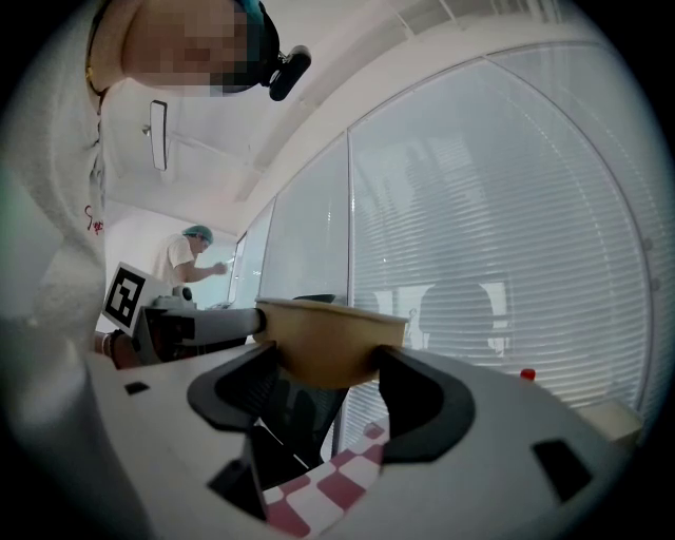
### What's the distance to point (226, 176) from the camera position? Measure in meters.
About 2.27 meters

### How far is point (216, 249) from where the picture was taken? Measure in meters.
About 2.64 meters

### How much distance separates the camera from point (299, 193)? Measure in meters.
About 1.22 meters

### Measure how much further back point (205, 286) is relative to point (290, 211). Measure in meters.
About 1.16 meters

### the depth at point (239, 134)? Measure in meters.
About 1.60 meters

